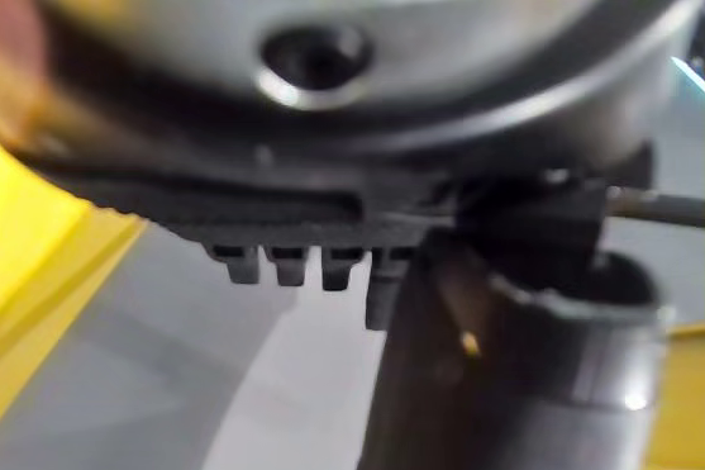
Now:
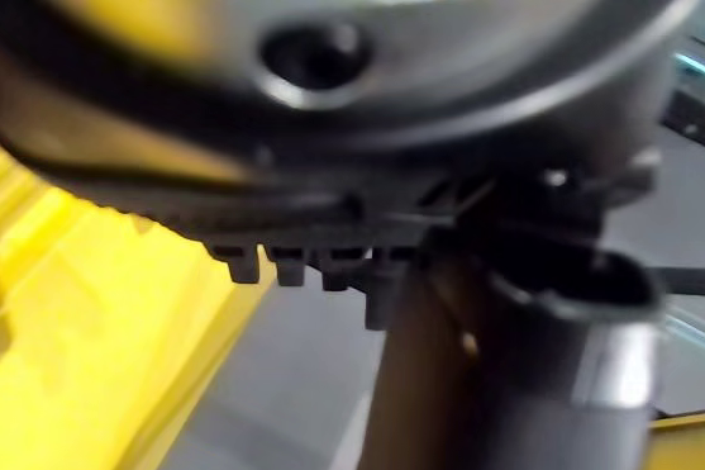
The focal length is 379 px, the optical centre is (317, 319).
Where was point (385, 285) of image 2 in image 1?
on the gripper
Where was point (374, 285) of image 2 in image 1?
on the gripper
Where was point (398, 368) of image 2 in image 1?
on the gripper
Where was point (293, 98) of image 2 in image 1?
moved
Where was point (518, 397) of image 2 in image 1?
on the gripper
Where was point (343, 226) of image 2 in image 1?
on the gripper
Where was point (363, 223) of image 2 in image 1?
on the gripper
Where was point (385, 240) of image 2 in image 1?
on the gripper
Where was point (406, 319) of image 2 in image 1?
on the gripper
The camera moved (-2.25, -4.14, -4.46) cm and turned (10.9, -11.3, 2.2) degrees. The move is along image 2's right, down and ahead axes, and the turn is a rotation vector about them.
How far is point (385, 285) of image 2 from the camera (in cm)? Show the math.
In image 1: it moves with the camera, so can't triangulate
Depth by eye ≈ 11.5 cm
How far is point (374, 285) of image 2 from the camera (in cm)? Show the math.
In image 1: it moves with the camera, so can't triangulate
Depth by eye ≈ 11.7 cm
